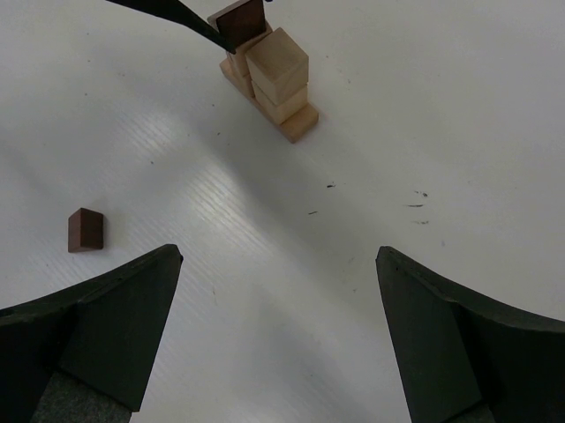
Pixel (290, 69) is 73 mm above the tabletop.
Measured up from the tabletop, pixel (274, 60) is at 74 mm.
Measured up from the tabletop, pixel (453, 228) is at 0 mm.
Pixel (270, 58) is 73 mm above the tabletop.
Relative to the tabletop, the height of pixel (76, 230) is 17 mm.
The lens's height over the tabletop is 270 mm.
